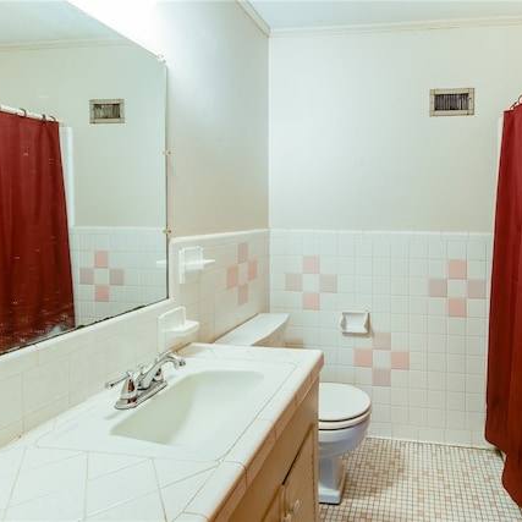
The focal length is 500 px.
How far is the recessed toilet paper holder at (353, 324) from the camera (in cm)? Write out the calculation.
Edges: (339, 323), (369, 322)
Real span ≈ 16.9 cm
Span in the image = √((369 - 339)² + (323 - 322)²) = 30 px
Depth = focal length · real span / span in the image = 500 · 16.9 / 30 = 281.7 cm
